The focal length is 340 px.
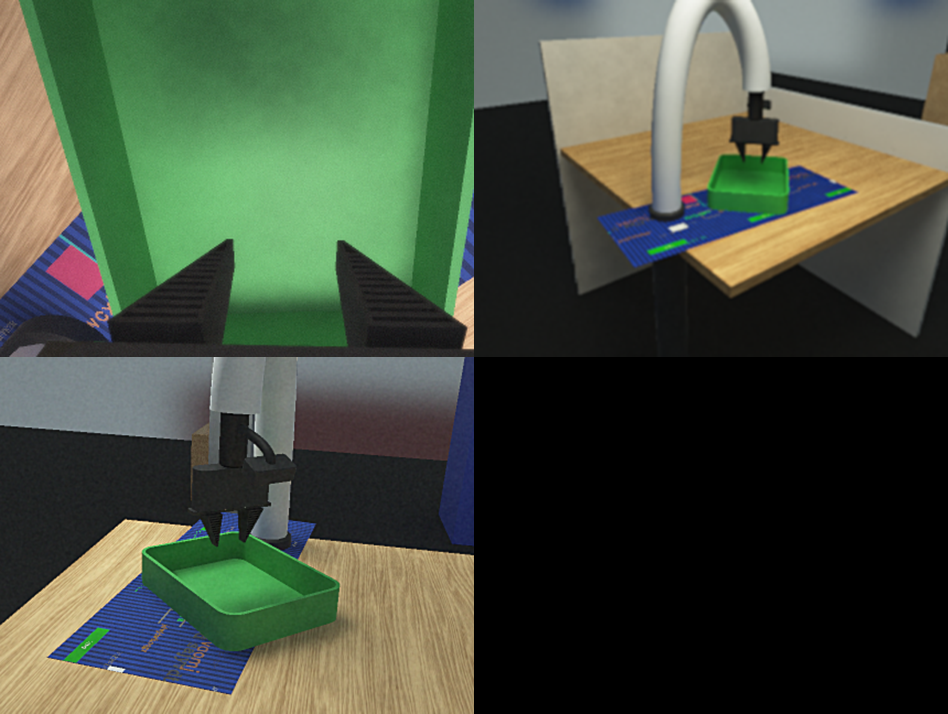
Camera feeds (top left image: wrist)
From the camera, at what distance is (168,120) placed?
0.220m

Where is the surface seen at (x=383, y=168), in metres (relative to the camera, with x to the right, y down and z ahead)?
(0.097, -0.007, 0.214)

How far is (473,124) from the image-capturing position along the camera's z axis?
0.483ft

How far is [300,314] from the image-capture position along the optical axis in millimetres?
268

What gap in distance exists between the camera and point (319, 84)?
0.198 m

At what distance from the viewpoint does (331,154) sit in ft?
0.704

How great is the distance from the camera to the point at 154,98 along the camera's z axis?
21.5 cm

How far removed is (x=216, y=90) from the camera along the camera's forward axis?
20.8 cm

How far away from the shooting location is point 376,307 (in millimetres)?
97

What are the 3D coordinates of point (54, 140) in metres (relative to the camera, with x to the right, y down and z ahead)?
(-0.120, -0.026, 0.240)

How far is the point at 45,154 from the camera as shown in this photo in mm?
246

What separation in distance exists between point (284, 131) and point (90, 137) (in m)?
0.111

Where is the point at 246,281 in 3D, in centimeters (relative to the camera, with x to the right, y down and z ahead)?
(0.9, 7.8, 26.5)
